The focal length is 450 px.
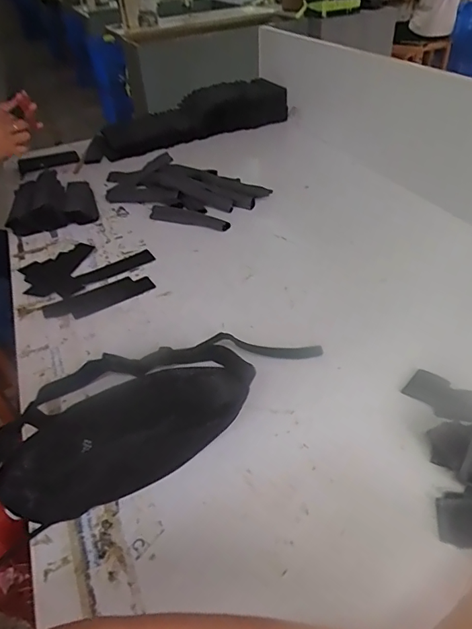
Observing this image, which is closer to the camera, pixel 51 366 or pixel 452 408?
pixel 452 408

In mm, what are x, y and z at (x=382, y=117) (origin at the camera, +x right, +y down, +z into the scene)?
(402, -540, 1244)

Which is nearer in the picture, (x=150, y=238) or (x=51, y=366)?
(x=51, y=366)

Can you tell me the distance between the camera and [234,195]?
3.422ft

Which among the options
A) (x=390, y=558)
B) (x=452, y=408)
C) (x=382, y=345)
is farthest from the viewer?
(x=382, y=345)

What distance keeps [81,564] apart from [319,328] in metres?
0.442

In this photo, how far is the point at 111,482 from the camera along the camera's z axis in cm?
49.6

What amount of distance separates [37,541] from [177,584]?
163 millimetres

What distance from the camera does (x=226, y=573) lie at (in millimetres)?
451

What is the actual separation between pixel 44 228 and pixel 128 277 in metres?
0.331

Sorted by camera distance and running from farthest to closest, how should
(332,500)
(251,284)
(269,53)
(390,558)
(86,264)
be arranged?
(269,53)
(86,264)
(251,284)
(332,500)
(390,558)

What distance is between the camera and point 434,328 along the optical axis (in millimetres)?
688

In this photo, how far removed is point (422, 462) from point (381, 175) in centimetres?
82.9

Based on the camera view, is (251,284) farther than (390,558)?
Yes

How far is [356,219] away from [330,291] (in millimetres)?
278

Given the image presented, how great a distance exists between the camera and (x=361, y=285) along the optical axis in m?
0.787

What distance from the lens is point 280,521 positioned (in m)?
0.483

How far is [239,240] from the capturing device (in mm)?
935

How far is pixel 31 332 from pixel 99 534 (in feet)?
1.353

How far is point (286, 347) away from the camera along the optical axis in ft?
2.240

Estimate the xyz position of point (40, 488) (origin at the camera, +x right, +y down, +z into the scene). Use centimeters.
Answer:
(-20.0, 17.9, 46.7)

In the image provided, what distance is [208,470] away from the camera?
0.535 m

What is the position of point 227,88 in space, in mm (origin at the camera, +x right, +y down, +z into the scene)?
(-26, -709, 1426)
